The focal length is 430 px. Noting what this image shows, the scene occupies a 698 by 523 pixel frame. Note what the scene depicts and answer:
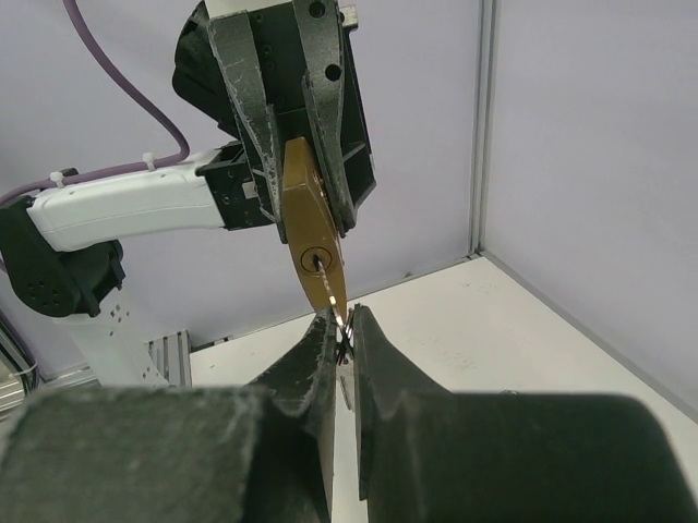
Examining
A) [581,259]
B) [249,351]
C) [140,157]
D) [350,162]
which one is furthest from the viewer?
[249,351]

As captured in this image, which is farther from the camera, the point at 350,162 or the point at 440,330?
the point at 440,330

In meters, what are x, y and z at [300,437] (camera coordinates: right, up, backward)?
(-0.006, -0.019, -0.047)

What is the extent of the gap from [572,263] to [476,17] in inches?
19.76

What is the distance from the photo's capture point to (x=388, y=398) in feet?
0.237

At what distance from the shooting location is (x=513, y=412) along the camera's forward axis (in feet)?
0.110

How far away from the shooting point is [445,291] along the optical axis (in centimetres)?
93.1

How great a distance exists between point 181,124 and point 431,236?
0.608 meters

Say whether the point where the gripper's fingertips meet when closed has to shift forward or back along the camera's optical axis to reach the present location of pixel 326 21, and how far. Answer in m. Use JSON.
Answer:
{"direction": "forward", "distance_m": 0.056}

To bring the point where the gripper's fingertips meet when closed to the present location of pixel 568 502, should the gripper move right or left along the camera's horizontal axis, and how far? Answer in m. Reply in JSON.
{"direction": "right", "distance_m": 0.017}

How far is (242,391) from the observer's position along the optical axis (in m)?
0.035

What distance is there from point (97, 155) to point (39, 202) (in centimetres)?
36.4

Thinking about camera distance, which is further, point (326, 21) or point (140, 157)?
point (140, 157)

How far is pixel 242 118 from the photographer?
201mm

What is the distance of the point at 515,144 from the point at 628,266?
0.322 m

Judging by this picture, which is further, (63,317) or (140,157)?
(140,157)

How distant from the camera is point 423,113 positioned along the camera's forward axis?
0.864m

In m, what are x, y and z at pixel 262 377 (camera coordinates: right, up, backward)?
(-0.018, -0.023, -0.086)

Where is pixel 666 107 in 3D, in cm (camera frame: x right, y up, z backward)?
(42.4, 21.1, -56.3)

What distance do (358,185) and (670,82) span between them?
0.559 metres

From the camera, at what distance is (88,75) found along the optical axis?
63.0cm

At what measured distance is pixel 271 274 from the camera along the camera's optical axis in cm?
92.9

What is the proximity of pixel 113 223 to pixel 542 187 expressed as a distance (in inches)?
29.19

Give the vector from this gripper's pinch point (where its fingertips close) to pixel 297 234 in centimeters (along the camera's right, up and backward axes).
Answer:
(-1.8, 2.9, -0.7)

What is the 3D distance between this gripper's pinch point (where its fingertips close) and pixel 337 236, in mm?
39

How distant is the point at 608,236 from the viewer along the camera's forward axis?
0.709 meters

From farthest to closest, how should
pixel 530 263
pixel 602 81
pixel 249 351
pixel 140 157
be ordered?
pixel 530 263
pixel 249 351
pixel 140 157
pixel 602 81
